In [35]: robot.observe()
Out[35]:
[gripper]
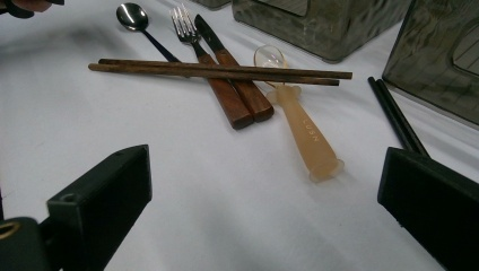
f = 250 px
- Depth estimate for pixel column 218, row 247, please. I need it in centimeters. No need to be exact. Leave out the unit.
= 13
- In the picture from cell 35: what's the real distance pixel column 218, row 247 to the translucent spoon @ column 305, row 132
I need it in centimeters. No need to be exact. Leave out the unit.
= 8
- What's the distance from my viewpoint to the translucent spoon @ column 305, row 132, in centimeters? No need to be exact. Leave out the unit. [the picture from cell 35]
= 15
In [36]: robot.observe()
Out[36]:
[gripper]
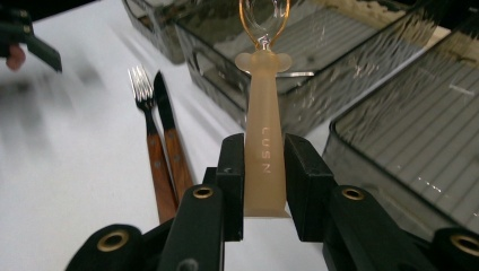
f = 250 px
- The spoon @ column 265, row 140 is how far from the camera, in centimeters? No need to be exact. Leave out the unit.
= 10
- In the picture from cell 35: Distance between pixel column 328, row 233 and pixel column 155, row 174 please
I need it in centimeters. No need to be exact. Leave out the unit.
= 11
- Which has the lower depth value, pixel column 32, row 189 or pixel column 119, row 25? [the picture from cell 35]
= pixel column 32, row 189
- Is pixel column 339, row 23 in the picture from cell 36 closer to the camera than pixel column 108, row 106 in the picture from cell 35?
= No.
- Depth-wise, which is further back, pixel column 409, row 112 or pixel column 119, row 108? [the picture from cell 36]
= pixel column 119, row 108
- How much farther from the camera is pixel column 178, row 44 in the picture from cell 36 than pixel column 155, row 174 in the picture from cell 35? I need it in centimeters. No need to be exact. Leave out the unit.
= 13
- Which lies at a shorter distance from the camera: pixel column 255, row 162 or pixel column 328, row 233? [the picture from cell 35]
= pixel column 328, row 233
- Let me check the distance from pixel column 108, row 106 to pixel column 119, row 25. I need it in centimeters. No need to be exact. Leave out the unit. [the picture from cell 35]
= 17
